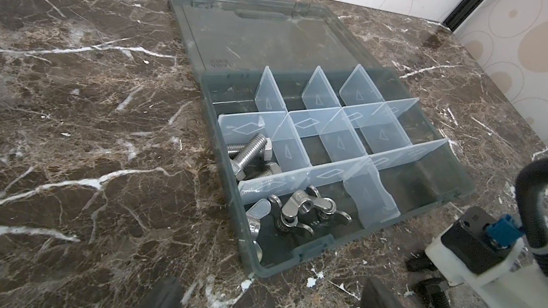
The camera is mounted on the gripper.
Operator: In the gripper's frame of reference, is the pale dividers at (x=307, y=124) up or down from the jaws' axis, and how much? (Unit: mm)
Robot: 33 millimetres down
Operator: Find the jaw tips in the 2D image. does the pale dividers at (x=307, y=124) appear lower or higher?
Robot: Higher
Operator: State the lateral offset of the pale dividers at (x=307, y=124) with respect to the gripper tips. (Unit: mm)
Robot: 46 millimetres right
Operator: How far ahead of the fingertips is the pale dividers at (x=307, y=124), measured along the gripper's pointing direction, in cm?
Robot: Around 22.4 centimetres
